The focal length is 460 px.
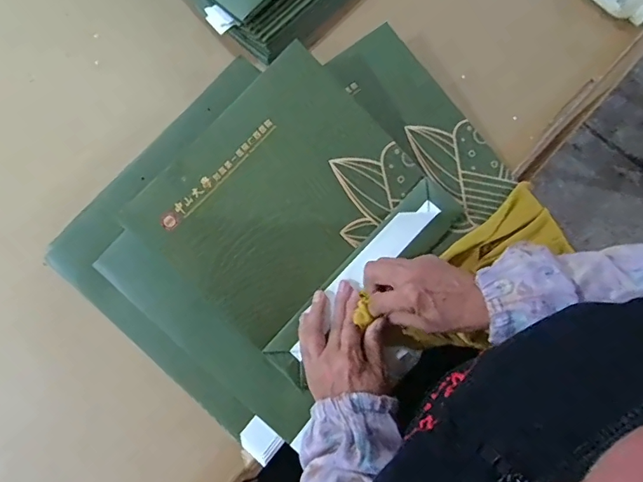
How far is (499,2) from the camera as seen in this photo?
62.2cm

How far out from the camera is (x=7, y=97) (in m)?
0.599

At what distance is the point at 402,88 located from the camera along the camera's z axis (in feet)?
1.782

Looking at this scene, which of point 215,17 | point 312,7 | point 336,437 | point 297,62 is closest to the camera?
point 336,437

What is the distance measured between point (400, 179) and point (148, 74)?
0.376 m

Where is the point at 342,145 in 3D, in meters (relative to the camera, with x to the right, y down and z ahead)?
(0.024, -0.108, 0.527)

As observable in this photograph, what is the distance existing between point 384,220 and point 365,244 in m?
0.035

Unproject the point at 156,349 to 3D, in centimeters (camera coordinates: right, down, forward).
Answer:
(-17.8, 11.7, 50.6)

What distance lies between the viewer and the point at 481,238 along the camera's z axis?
509 mm

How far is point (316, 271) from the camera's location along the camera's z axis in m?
0.520

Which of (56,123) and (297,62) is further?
(56,123)

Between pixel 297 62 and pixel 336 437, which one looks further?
pixel 297 62

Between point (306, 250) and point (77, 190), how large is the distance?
0.330 meters

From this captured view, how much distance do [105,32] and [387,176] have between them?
0.444 metres

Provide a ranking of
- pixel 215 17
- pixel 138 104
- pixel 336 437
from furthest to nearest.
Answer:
pixel 138 104
pixel 215 17
pixel 336 437

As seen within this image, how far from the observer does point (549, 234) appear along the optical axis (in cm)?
51.8

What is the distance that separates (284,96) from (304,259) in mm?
181

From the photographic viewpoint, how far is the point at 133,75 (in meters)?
0.631

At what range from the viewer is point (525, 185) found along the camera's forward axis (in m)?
0.532

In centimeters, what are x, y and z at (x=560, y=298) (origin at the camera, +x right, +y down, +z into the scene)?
(20.0, 4.8, 38.5)

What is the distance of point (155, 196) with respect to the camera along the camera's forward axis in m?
0.493

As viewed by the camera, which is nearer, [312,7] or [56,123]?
[56,123]

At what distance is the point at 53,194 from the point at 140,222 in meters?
0.198
